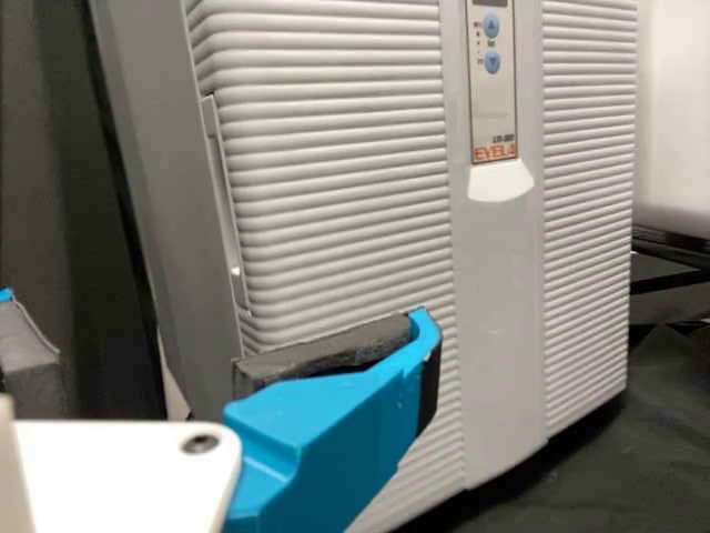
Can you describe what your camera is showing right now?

A blue gripper finger with a dark pad is in front of a light grey, ribbed EYELA lab appliance standing on a dark surface.

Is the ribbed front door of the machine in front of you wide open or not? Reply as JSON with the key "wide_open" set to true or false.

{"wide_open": false}

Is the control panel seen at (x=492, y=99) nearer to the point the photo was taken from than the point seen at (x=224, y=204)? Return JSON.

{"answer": false}

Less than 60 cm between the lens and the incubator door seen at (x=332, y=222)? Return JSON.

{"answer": true}

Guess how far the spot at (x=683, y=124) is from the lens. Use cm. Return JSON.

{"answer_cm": 40.5}

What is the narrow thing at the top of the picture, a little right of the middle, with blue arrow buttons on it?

A control panel

